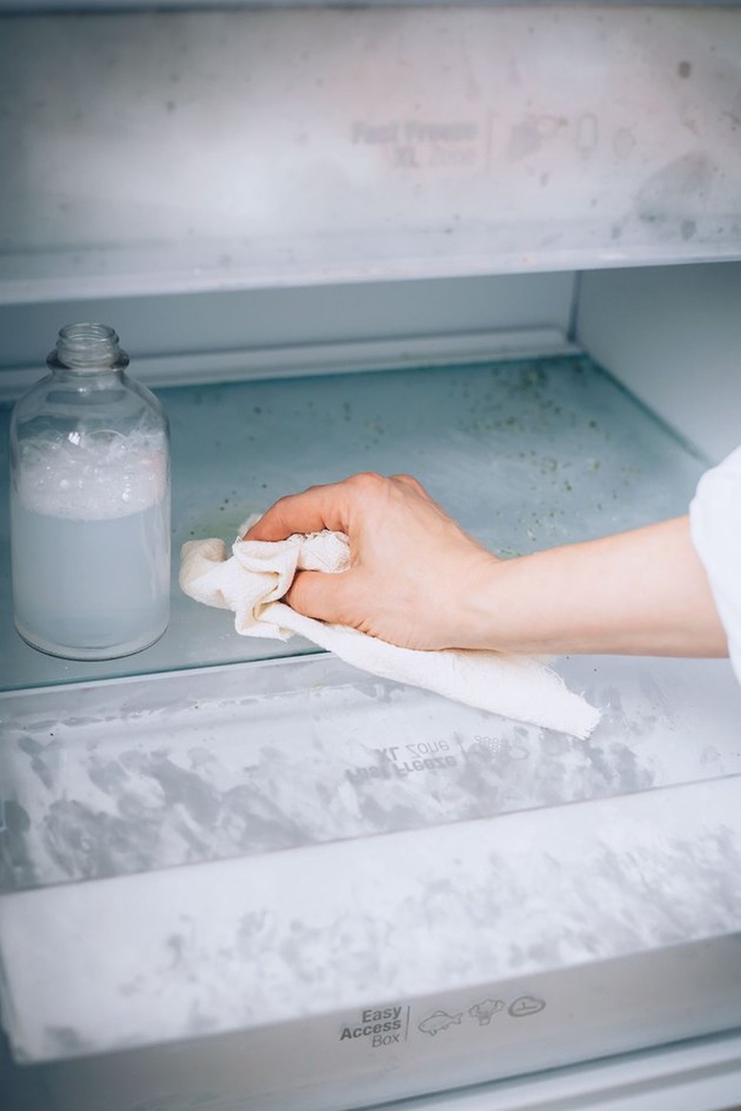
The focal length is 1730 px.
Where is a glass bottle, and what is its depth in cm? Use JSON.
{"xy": [90, 503], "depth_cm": 83.5}
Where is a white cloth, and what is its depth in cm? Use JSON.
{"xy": [367, 652], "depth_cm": 84.7}
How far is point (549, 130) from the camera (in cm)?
74.7
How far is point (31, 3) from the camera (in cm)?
66.7
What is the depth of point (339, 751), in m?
0.811
